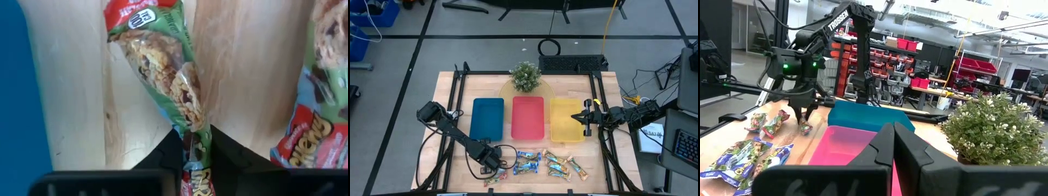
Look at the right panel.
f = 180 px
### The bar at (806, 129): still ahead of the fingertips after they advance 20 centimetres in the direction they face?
yes

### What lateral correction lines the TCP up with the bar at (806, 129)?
left: 0.205 metres

